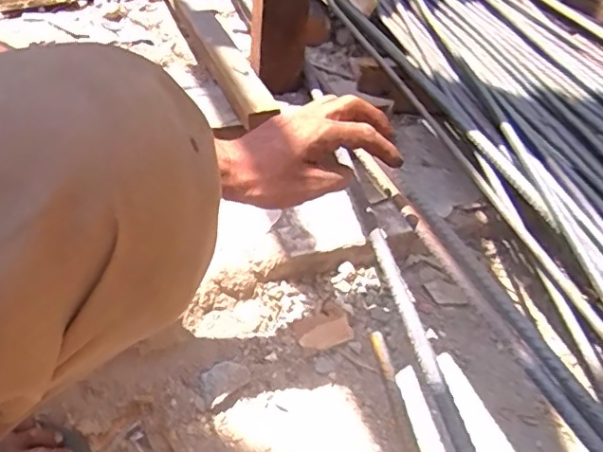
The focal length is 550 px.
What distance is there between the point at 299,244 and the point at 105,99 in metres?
0.444

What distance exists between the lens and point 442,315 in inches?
24.86

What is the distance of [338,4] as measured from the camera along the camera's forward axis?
90.5 centimetres

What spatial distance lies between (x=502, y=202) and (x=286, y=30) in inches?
12.17

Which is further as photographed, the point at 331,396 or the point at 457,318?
the point at 457,318

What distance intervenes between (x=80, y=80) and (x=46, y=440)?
1.321ft

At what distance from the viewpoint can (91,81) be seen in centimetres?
18.4

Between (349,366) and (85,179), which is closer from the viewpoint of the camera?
(85,179)

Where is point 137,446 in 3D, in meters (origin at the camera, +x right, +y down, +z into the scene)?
(-0.151, 0.204, 0.500)

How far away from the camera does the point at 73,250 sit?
0.567 ft

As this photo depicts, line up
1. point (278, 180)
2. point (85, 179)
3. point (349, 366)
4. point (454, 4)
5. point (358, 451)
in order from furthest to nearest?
point (454, 4), point (349, 366), point (358, 451), point (278, 180), point (85, 179)

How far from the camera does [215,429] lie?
0.521 metres

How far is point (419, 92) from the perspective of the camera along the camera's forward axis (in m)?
0.719

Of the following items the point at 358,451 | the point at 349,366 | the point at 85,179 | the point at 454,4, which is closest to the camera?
the point at 85,179

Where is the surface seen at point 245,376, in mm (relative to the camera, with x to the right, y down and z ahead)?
(-57, 151, 554)

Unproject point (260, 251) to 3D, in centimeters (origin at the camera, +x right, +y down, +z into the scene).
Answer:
(-4.6, 2.8, 60.5)

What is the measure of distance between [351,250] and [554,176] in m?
0.226

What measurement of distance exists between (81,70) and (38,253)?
66 millimetres

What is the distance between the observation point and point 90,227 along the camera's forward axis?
0.174 m

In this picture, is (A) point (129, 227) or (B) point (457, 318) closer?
(A) point (129, 227)

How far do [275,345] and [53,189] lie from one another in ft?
1.437

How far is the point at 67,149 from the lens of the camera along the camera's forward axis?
0.560 ft

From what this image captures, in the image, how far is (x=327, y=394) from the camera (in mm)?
555
